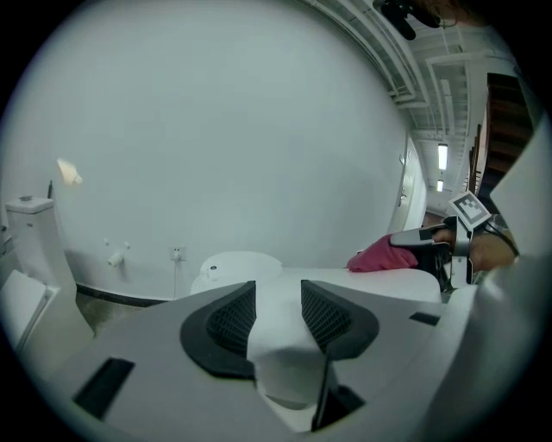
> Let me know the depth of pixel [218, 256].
Looks like 51.0 centimeters.
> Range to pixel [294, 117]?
61.0 centimeters, roughly.
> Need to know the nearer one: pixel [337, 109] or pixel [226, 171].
Closer: pixel [226, 171]
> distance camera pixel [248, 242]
Approximately 70.7 centimeters.
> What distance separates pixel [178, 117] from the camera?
I'd estimate 39.6 centimeters.
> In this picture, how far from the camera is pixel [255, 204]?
It's roughly 66.4 centimeters from the lens.
